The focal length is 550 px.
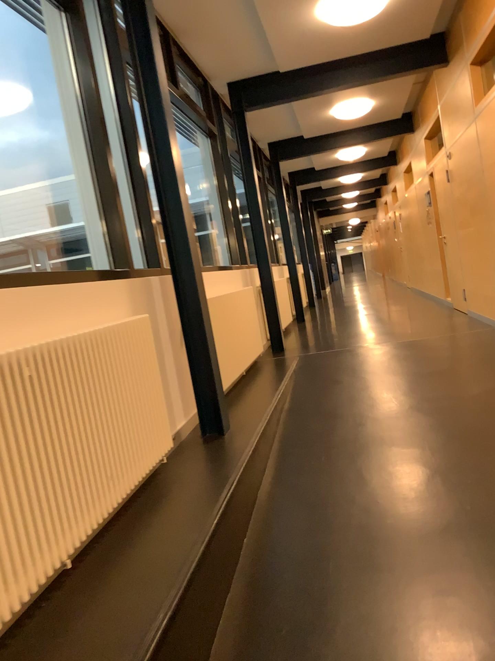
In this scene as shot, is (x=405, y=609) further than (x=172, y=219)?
No

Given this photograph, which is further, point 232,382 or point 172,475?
point 232,382

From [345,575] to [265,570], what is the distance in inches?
13.8

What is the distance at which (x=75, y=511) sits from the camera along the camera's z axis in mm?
1976

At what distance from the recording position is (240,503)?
270cm

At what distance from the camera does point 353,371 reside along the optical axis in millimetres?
4949

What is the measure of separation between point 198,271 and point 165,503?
5.06 feet

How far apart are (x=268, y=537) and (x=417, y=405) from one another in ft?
5.76

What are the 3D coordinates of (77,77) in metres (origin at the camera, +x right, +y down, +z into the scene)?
(-0.94, -1.37, 3.04)

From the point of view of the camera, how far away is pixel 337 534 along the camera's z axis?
8.20 feet

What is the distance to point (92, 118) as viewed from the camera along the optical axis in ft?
10.3

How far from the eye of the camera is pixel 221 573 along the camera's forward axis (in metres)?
2.13

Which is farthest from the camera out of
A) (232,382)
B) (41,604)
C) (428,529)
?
(232,382)

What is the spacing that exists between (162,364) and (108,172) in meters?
1.20

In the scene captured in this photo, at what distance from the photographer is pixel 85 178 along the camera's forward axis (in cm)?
312

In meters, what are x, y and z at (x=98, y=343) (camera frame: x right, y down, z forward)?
(-0.64, 0.09, 2.35)

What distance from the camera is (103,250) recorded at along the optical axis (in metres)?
3.24

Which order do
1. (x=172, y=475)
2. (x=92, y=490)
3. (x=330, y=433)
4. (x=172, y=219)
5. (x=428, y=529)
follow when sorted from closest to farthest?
(x=92, y=490) < (x=428, y=529) < (x=172, y=475) < (x=172, y=219) < (x=330, y=433)

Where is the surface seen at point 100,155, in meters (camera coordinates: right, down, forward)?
(-0.85, -0.98, 3.20)

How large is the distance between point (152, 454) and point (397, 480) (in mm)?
1284

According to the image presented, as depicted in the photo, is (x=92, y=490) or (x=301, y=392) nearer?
(x=92, y=490)

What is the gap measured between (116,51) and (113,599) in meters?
3.11

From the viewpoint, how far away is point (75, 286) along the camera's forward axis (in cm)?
241
